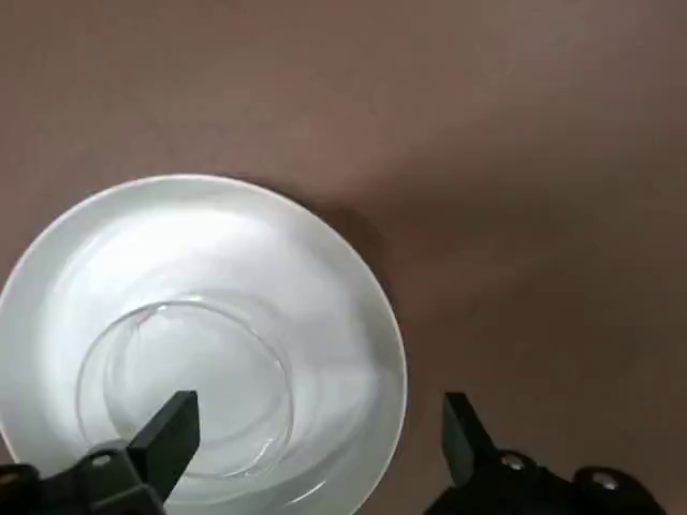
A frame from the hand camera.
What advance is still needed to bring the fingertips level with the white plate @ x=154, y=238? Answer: Around 3.1cm to go.
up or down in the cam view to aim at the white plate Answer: I'd say up.
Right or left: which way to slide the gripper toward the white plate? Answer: Left!
